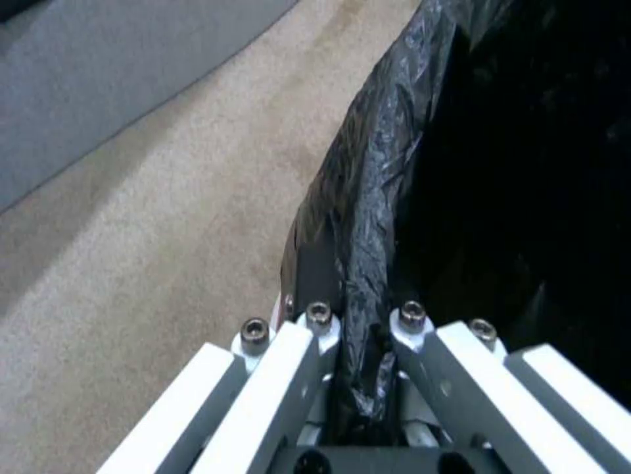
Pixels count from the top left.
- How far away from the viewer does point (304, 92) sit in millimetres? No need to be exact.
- Roughly 627 millimetres.
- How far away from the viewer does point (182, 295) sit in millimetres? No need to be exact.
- Roughly 431 millimetres.
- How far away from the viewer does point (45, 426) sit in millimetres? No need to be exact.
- Roughly 349 millimetres.
